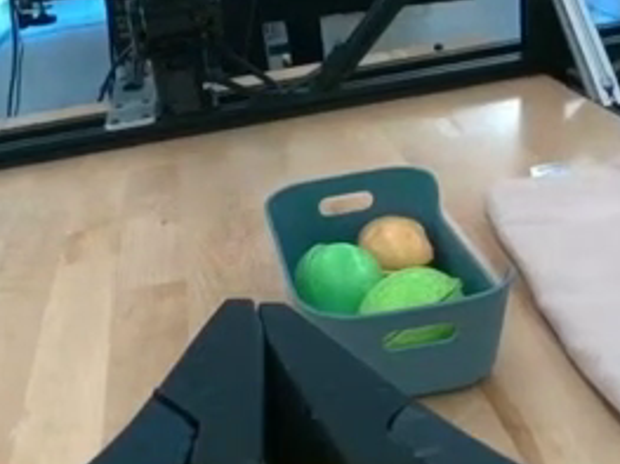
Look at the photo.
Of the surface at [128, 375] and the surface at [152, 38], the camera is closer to the surface at [128, 375].
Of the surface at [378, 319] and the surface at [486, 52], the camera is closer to the surface at [378, 319].
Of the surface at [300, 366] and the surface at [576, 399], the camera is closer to the surface at [300, 366].
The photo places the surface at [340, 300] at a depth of 39.7 cm.
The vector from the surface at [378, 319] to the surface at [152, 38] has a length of 46.1 cm.
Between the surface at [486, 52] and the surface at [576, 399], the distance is 53.4 cm.
